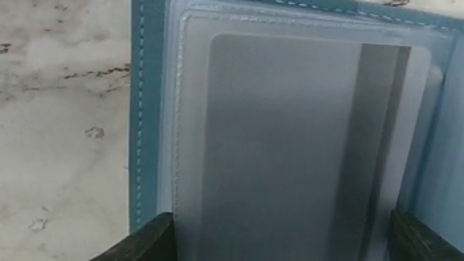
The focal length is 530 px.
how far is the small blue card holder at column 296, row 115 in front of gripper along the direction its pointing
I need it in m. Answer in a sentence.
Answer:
Looking down the gripper's axis, the fingertips are behind the small blue card holder by 0.013 m.
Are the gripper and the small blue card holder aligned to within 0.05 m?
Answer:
Yes.
